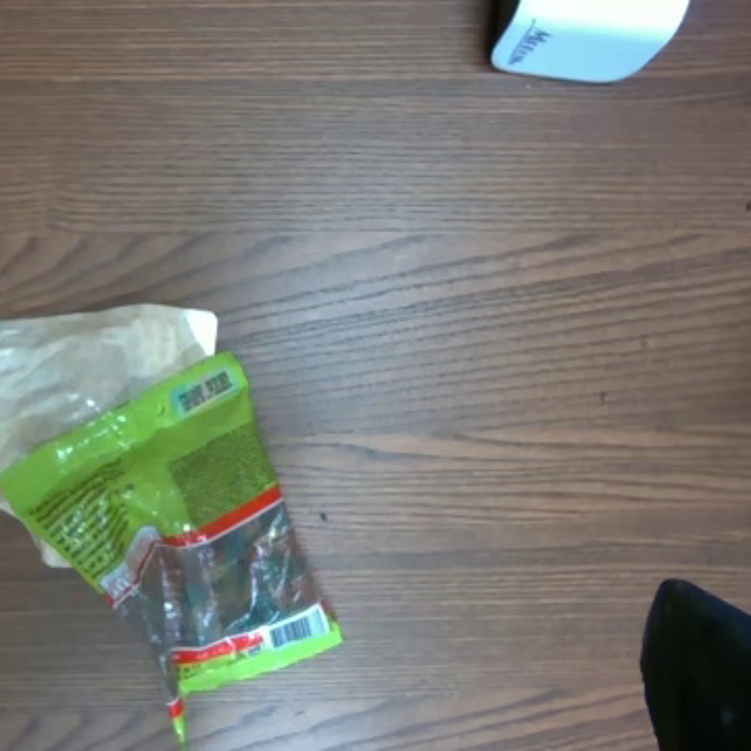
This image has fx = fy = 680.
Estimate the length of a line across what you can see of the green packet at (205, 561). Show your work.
Physical size ≈ 18.3 cm
Edges: (110, 412), (274, 669)
Size in pixels = √((274 - 110)² + (669 - 412)²) = 305 px
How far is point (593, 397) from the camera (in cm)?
41.8
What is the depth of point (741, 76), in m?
0.417
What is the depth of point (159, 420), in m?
0.374
